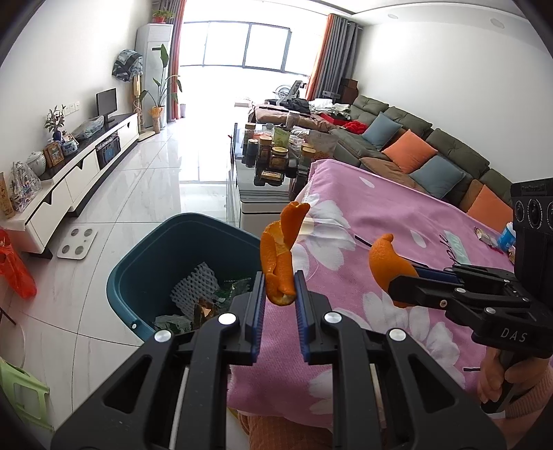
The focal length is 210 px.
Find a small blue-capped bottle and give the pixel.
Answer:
(506, 238)

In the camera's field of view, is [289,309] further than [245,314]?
Yes

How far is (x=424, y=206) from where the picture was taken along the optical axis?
37.2cm

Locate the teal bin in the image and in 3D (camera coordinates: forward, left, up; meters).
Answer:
(137, 273), at (0.247, 0.195, -0.068)

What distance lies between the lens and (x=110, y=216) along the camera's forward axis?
1.15 m

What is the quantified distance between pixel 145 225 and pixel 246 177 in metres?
0.73

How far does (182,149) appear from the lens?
6.922 ft

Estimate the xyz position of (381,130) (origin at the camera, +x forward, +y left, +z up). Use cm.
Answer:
(189.7, -111.1, 99.9)

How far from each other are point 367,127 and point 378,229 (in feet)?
7.91

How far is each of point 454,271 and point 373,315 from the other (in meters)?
0.09

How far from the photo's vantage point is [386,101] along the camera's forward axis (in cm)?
227.0

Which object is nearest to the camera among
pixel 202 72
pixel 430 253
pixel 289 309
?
pixel 289 309

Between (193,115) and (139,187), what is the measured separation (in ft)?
8.44

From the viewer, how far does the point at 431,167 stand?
1358 mm

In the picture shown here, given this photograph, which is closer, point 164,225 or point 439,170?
point 164,225

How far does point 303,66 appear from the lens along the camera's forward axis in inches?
150.04

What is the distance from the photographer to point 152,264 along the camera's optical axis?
0.28 m

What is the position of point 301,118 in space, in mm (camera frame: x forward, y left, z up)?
(2180, -274, 1191)

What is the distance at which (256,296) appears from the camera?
0.10m
